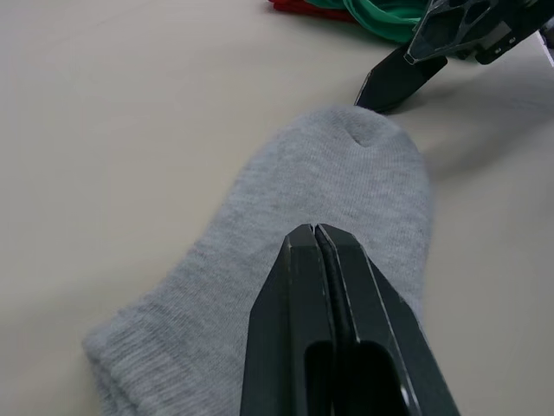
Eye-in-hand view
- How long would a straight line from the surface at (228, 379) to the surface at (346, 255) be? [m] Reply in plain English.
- distance from the surface at (228, 379) to the surface at (346, 255) is roughly 0.038m
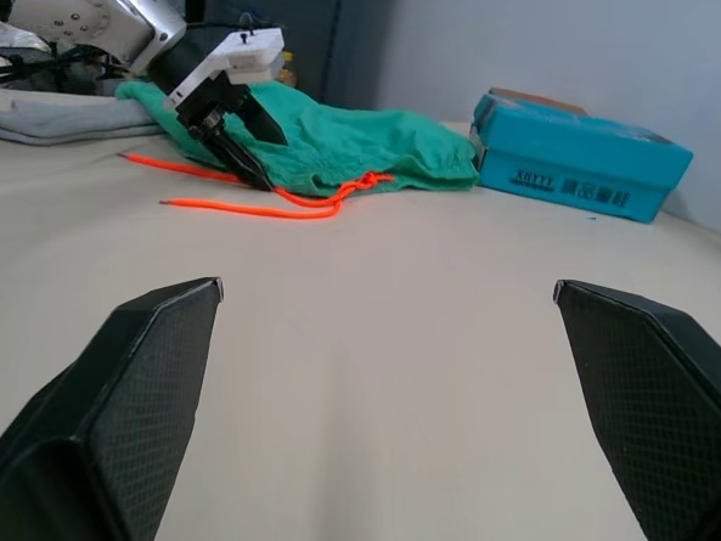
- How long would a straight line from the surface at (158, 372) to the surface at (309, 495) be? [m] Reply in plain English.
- distance from the surface at (158, 372) to the surface at (309, 495) is roughly 0.123m
